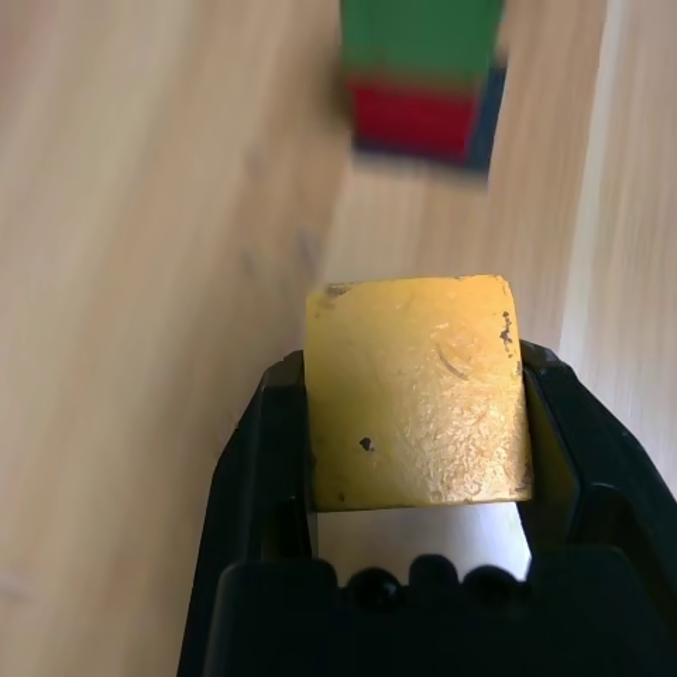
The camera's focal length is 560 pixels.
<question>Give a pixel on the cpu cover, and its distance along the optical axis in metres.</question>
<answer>I can't find the cpu cover in this picture.</answer>
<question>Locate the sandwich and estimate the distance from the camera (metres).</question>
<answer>I can't find the sandwich in this picture.</answer>
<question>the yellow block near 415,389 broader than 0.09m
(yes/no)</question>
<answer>no</answer>
